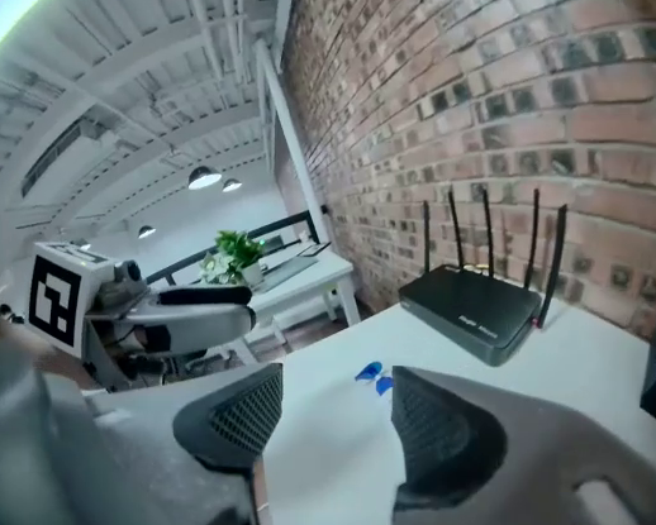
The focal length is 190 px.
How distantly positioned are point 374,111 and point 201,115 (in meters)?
2.96

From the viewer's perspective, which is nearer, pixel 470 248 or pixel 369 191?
pixel 470 248

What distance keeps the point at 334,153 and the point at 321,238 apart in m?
0.65

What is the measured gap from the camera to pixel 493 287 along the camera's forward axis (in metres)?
0.29

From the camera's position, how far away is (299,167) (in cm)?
130.6

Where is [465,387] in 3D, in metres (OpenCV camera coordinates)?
(0.054, 0.049, 0.056)

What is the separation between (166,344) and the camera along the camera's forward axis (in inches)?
4.16

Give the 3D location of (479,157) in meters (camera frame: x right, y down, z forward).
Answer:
(0.328, -0.236, 0.323)

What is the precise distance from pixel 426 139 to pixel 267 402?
0.62 metres

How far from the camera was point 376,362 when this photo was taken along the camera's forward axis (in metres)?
0.27

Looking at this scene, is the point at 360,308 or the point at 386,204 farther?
the point at 360,308

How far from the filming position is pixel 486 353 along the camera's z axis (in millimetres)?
204

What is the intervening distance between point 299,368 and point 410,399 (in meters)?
0.32

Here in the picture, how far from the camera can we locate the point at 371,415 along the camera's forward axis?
0.709 ft

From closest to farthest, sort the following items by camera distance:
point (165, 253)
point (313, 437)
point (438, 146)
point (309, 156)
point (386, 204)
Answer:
point (313, 437) < point (438, 146) < point (386, 204) < point (309, 156) < point (165, 253)

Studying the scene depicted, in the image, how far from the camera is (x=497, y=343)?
19.3 centimetres

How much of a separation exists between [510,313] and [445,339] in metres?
0.12

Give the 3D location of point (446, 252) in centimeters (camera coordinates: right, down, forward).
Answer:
(36.9, -3.4, 53.8)

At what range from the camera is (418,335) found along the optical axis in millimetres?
320

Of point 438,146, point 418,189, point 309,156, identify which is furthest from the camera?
point 309,156

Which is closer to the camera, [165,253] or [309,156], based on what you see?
[309,156]

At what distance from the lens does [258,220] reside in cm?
496.2

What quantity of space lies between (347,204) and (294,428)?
1.13 m
